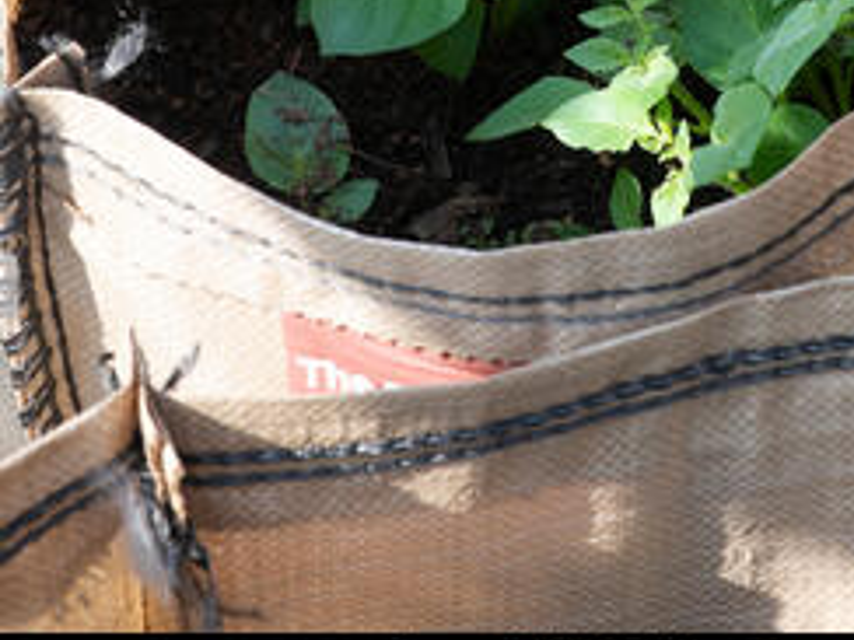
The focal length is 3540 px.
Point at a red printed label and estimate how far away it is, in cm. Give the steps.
Pixel: (365, 361)
Edge pixels: (285, 354), (502, 368)
Size in the image = √((502 - 285)² + (368 - 354)²) = 217 px
Real size ≈ 7.4 cm
Distance from the camera = focal length · real size / size in the image = 3540 · 7.4 / 217 = 120.7 cm
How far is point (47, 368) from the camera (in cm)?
126.1
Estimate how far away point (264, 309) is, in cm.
120.1
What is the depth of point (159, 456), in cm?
111.0
